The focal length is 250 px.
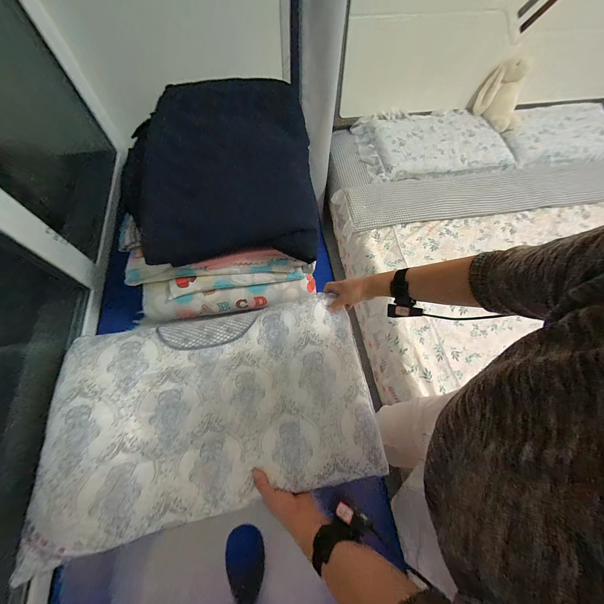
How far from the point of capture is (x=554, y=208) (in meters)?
1.13

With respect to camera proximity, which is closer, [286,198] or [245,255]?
[245,255]

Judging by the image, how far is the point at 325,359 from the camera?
0.53 metres

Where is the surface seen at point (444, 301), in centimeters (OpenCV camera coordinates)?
(26.9, 0.0, 48.0)

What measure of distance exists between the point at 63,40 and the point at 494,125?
172.8 centimetres

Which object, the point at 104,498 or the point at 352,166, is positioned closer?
the point at 104,498

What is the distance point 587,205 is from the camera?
112.5cm

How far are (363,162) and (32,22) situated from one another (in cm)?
118.2

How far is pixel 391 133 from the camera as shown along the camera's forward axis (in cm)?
122.9

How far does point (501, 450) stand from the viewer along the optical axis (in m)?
0.22

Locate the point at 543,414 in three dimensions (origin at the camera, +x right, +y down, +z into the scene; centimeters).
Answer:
(19.7, 9.1, 20.7)

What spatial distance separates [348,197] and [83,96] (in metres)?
1.02

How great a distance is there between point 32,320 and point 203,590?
82.2 centimetres

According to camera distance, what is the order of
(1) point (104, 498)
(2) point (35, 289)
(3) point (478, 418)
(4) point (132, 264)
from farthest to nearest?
(2) point (35, 289)
(4) point (132, 264)
(1) point (104, 498)
(3) point (478, 418)

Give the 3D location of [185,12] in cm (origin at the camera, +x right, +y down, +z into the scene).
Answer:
(-36.3, -89.7, 78.8)

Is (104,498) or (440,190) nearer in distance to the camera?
(104,498)

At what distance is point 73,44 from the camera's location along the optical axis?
2.660ft

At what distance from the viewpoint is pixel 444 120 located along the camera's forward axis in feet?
4.01

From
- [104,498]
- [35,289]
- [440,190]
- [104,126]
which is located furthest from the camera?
[440,190]

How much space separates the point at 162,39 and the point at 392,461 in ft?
5.20

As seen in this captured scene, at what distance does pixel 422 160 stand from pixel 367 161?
24.8cm

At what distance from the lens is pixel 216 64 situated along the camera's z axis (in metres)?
0.92

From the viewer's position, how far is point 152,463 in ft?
1.56
